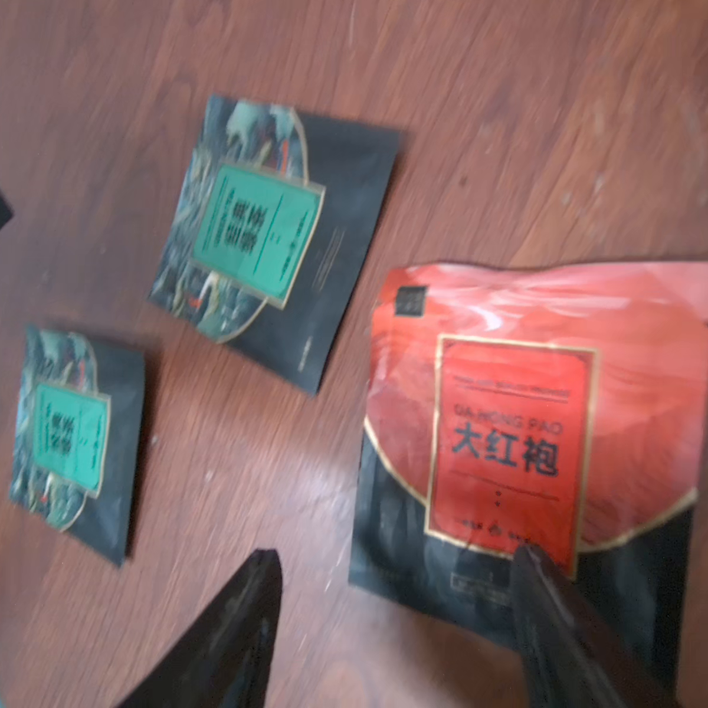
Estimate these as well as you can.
Measured from the fingertips, the red bag at x=513, y=442 is 4.0 cm away.
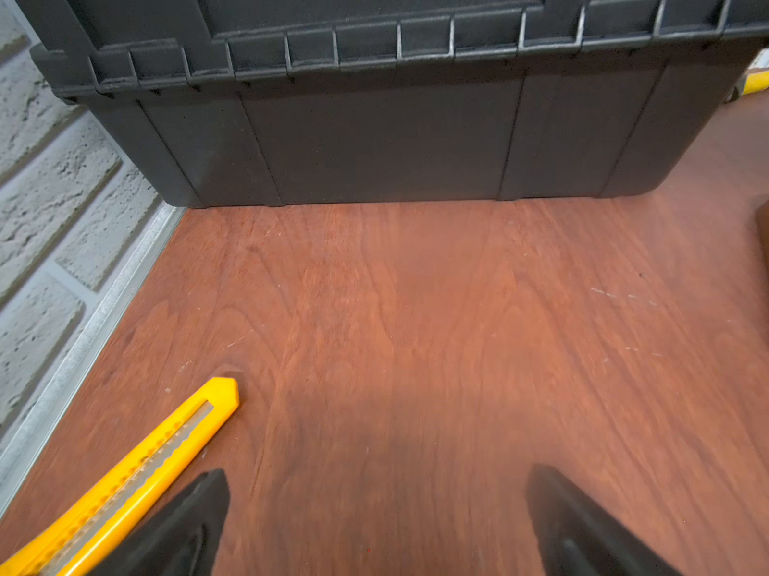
Measured from the fingertips, the slim yellow utility knife at x=149, y=463 is 13.1 cm away.
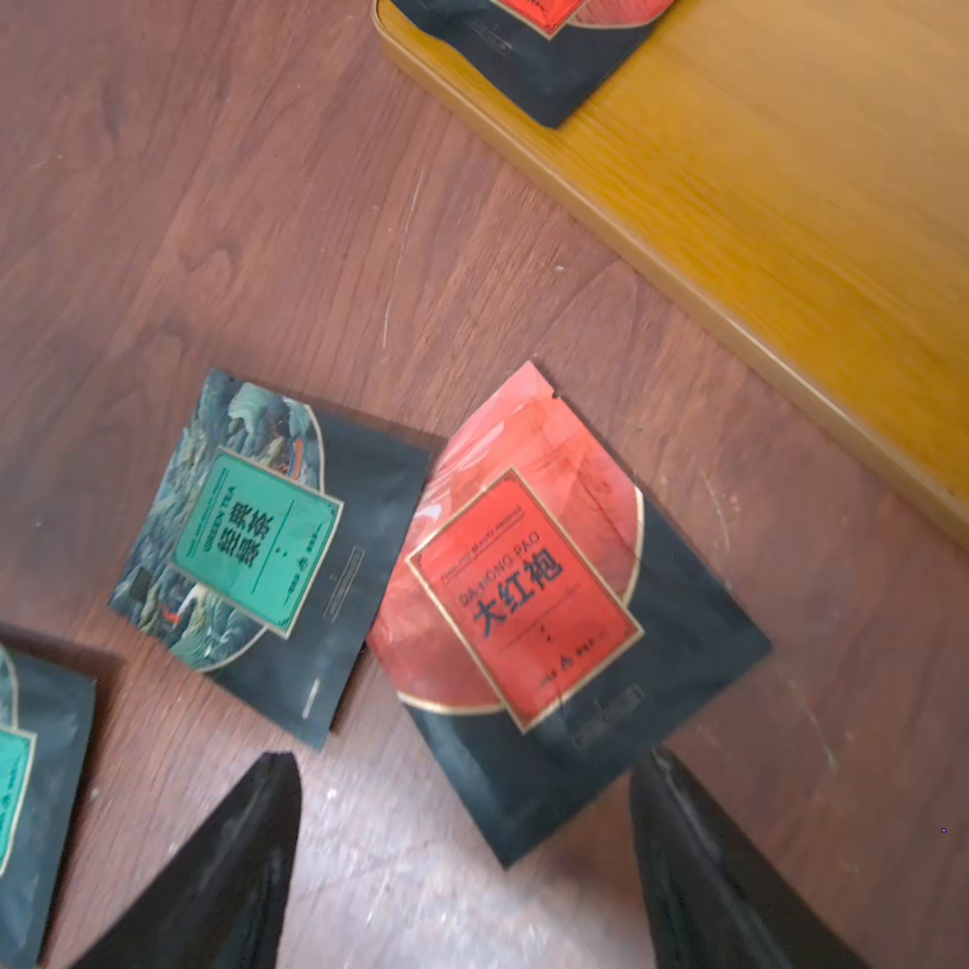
Measured from the fingertips, the green bag at x=266, y=547 is 9.3 cm away.
